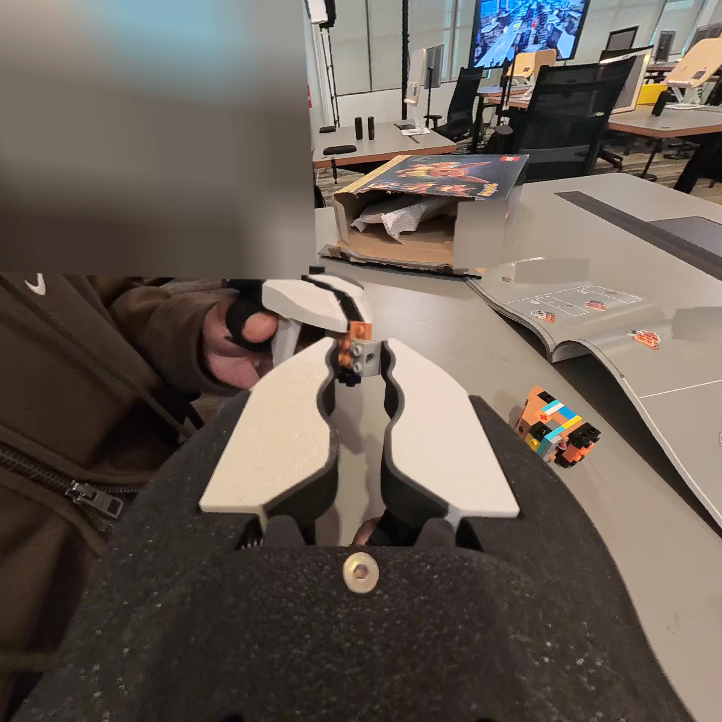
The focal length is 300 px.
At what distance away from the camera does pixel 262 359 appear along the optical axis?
23.9cm

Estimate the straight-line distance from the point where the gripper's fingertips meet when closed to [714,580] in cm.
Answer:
23.0

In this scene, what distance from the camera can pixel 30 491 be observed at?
142mm

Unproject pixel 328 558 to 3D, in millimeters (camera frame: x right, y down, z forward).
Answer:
(-6, 34, 52)

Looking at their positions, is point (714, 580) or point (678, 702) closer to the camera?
point (678, 702)

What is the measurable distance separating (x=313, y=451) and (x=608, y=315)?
345 mm

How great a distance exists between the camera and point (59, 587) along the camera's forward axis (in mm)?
144

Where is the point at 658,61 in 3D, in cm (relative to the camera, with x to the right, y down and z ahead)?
(396.0, -398.5, 403.5)

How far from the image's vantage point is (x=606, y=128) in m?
1.774

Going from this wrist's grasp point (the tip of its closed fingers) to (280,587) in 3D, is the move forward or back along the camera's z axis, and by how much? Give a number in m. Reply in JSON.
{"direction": "back", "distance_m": 0.096}

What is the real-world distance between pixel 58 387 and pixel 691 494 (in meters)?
0.390

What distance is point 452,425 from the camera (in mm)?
84

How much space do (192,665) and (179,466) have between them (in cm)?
4.0

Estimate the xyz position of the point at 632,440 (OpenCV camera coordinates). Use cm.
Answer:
(20.2, 5.9, 22.5)

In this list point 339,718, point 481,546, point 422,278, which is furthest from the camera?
point 422,278

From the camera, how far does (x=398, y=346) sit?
0.120 m

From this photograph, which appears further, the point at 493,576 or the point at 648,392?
the point at 648,392

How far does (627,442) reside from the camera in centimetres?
22.4

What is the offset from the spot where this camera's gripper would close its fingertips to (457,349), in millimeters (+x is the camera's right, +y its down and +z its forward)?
(101, -4, 169)

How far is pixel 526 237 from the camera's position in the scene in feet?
1.591

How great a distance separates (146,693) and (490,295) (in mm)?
397

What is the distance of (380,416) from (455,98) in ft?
14.376

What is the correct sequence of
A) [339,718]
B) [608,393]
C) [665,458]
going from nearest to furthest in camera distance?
[339,718] < [665,458] < [608,393]

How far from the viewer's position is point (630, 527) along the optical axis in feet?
0.606

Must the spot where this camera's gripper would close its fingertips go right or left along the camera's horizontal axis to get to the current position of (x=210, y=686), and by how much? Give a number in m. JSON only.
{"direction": "left", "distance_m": 0.019}

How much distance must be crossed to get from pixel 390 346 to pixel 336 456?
56 mm
